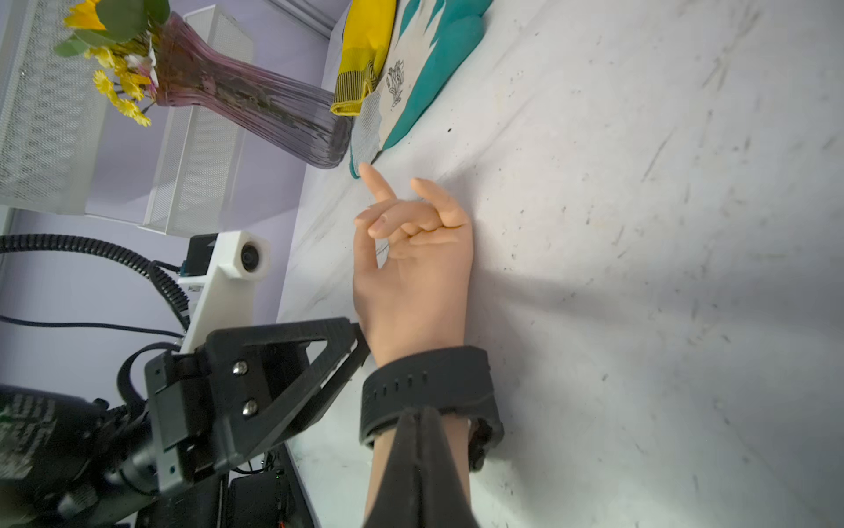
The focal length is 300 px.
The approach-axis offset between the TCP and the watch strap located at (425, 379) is 3.6 centimeters.
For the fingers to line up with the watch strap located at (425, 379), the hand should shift 0.3 centimeters right.
